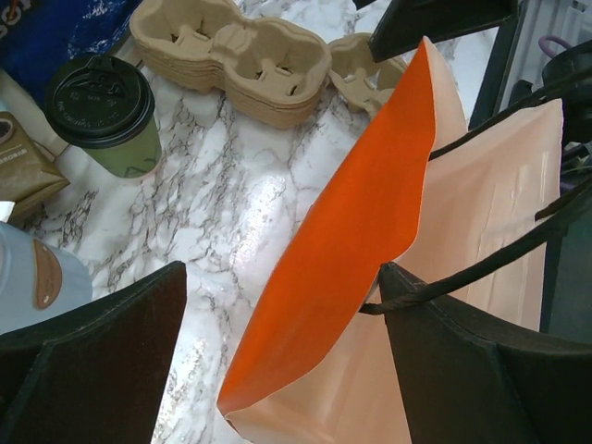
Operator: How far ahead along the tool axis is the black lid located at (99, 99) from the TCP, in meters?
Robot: 0.201
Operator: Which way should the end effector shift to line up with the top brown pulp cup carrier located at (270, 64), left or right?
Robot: left
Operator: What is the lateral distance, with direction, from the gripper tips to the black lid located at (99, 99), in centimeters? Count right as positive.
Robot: -16.5
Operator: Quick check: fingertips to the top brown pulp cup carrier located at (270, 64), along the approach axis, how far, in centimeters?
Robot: 34.3
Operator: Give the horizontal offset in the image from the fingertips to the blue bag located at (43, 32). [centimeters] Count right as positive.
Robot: -26.2
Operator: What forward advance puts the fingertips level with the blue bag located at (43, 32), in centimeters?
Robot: 31.9
